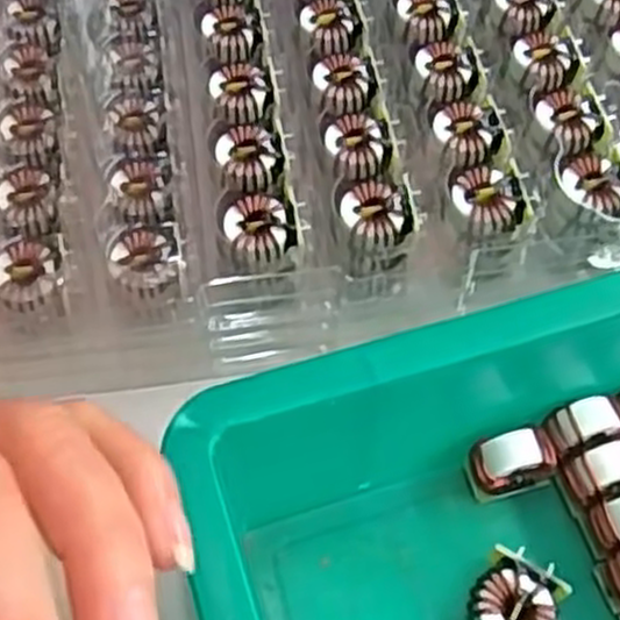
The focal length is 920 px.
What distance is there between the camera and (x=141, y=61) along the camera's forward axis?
1.210 feet

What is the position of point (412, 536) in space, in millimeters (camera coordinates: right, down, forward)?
(34, 73, 312)

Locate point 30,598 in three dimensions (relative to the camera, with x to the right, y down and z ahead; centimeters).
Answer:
(-3.8, 3.9, 13.2)

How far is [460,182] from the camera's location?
0.33 m

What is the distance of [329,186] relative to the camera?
32.7cm

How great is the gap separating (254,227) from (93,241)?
58mm

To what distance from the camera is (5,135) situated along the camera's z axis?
348 mm

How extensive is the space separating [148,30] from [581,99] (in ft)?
0.59

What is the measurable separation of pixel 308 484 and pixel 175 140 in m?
0.14

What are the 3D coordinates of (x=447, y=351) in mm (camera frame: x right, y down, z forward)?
(38, 11, 257)

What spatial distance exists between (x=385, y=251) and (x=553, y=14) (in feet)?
0.45

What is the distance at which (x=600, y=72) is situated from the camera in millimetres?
357

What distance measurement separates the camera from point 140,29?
381 mm

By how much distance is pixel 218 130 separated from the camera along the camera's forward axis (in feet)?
1.11

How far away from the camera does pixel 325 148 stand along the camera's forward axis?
335 mm

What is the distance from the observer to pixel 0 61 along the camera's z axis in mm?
365

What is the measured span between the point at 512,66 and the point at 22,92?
0.20 metres
